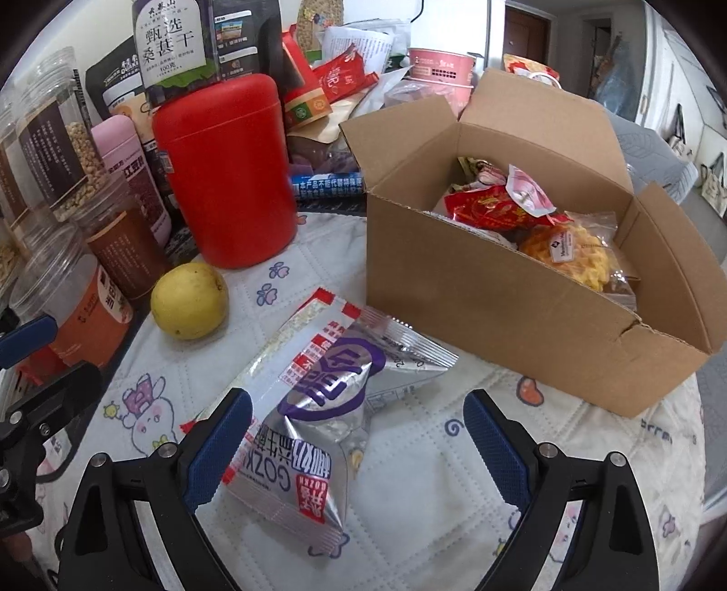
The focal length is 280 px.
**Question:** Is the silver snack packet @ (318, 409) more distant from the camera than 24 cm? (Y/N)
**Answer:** N

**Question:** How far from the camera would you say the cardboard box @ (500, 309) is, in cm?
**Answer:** Maybe 12.4 cm.

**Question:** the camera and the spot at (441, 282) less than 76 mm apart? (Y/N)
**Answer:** N

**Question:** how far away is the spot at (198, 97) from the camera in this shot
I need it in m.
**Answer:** I'd estimate 0.113 m.

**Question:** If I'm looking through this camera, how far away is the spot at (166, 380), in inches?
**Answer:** 6.2 in.

